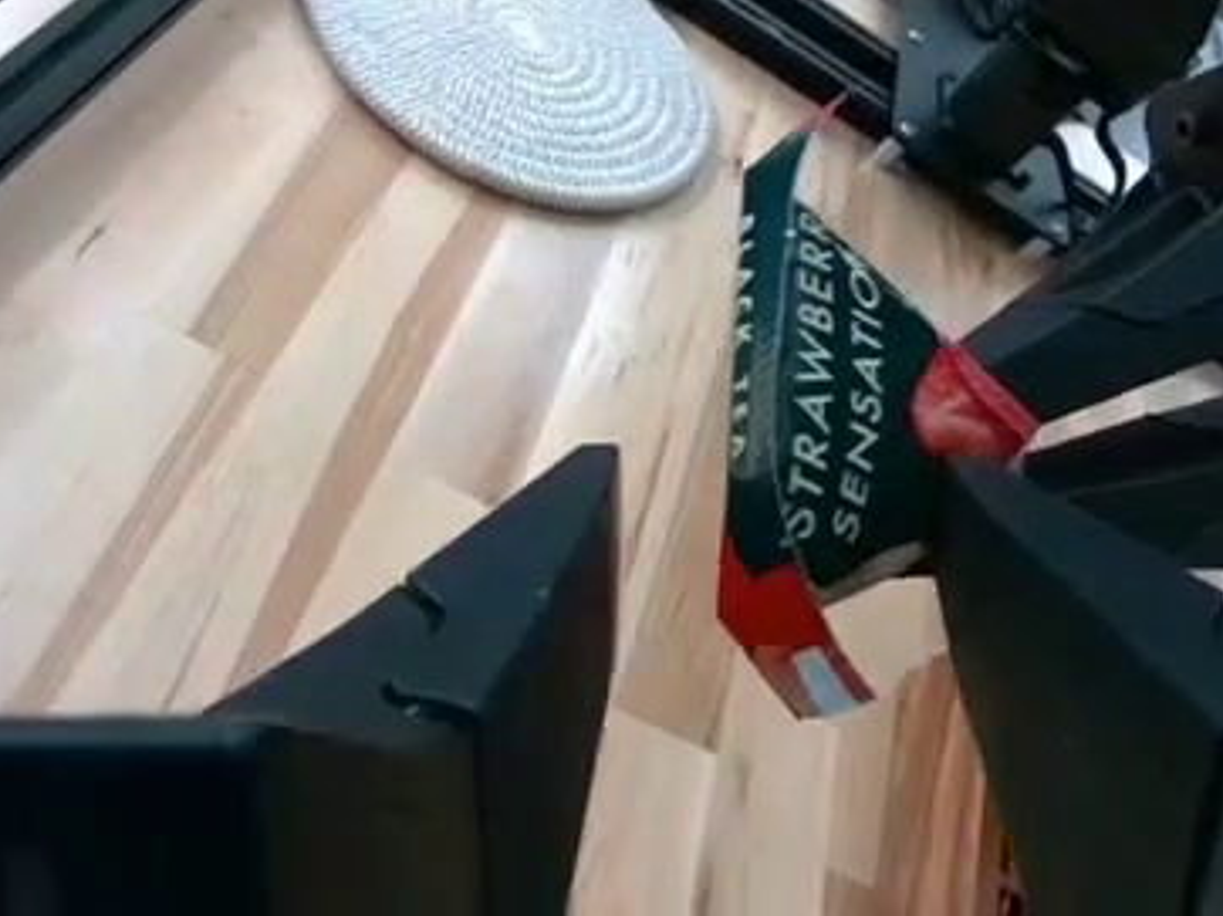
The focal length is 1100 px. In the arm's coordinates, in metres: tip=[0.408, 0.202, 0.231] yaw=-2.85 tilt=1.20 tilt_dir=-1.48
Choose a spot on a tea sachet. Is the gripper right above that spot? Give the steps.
Tea sachet: pixel (815, 417)
Where the gripper would land: (798, 508)
Offset right in the image ≈ -0.005 m
Offset up in the image ≈ 0.000 m
Image right, in the arm's axes = (cos(yaw), sin(yaw)) = (cos(-2.85), sin(-2.85)) = (-0.958, -0.287)
Image up, in the arm's axes = (-sin(yaw), cos(yaw)) = (0.287, -0.958)
Move = offset right × image right + offset up × image up = -0.005 × (-0.958, -0.287) + 0.000 × (0.287, -0.958) = (0.005, 0.001) m
New position = tip + move = (0.408, 0.202) + (0.005, 0.001) = (0.413, 0.203) m
Length of the move = √(0.005² + 0.001²) = 0.005 m
Lined up (within 0.02 m)? 0.005 < 0.02, so yes
